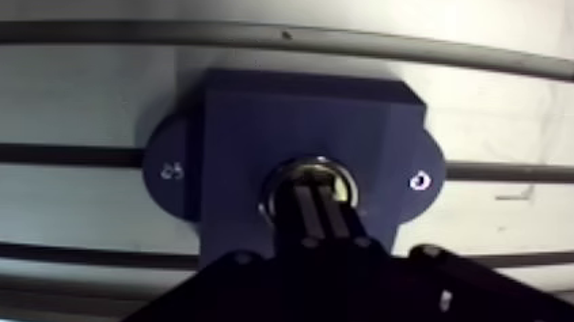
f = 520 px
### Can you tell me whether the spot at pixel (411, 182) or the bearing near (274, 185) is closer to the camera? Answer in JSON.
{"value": "bearing near (274, 185)"}

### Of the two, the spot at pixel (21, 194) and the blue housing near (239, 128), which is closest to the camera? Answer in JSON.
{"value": "blue housing near (239, 128)"}

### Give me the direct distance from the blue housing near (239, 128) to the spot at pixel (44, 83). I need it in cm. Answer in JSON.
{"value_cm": 7.7}

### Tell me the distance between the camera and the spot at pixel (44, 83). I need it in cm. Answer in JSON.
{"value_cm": 17.7}

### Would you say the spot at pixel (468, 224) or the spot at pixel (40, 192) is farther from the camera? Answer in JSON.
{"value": "spot at pixel (468, 224)"}

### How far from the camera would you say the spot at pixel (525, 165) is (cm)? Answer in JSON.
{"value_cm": 22.1}

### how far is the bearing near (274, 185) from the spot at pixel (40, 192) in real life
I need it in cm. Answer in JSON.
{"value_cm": 10.0}

